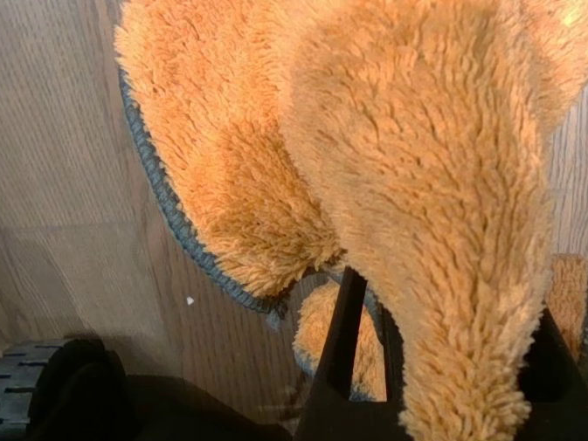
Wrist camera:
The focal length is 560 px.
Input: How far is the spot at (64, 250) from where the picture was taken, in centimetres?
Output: ~54.3 cm
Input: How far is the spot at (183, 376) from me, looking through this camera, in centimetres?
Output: ~57.0 cm
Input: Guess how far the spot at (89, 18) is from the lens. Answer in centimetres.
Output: ~45.6 cm
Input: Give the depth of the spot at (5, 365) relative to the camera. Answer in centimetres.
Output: ~49.1 cm
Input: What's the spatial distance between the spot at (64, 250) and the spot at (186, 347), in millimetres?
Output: ~141 mm
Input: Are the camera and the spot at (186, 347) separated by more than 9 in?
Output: Yes
